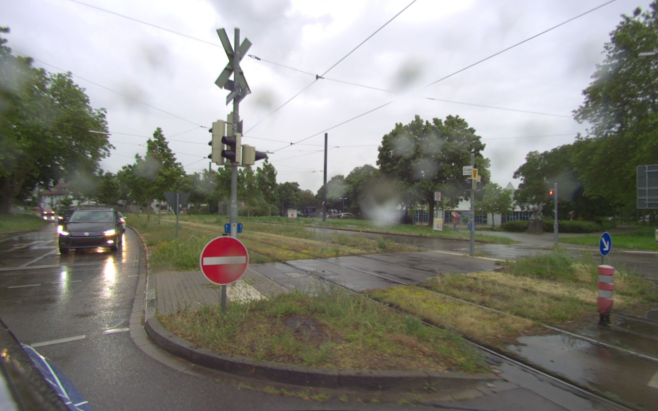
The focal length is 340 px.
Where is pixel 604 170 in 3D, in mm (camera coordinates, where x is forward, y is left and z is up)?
(30553, -25093, 2925)

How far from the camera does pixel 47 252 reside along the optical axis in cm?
1314

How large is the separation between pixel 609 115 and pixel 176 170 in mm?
34544

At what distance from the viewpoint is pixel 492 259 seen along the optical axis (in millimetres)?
11898

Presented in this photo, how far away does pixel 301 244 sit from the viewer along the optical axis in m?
15.7

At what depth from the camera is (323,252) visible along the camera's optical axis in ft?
40.5

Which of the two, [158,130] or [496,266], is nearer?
[496,266]

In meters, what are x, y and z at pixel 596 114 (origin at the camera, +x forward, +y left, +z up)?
(30.27, -24.13, 7.70)

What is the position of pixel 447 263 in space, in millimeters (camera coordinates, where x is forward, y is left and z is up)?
(10937, -3959, -1835)

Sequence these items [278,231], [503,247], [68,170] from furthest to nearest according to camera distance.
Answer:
[68,170] → [278,231] → [503,247]

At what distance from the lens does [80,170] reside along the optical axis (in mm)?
43256

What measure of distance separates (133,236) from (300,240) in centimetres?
1111

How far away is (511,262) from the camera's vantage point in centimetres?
1025

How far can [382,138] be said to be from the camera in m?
39.8

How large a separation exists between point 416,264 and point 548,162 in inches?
1990

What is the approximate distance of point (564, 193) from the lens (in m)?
50.6

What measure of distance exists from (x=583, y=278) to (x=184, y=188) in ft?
261

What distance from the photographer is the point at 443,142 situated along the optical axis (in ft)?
115

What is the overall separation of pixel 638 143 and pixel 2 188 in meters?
65.7

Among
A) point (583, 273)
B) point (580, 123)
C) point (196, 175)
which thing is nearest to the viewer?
point (583, 273)

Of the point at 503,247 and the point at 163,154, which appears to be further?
the point at 163,154

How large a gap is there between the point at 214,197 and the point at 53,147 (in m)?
38.2

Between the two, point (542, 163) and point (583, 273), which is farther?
point (542, 163)
